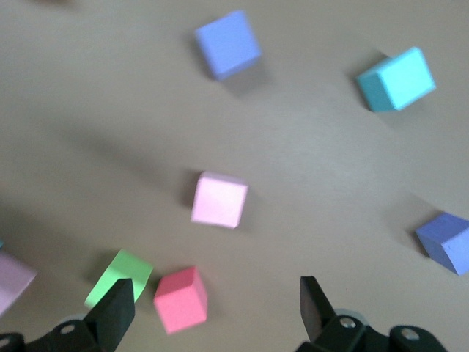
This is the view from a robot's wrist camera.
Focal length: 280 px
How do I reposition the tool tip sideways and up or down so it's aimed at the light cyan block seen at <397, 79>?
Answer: right by 231 millimetres, up by 165 millimetres
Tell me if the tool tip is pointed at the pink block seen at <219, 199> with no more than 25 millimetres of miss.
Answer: yep
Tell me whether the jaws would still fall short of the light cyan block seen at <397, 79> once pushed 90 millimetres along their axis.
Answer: yep
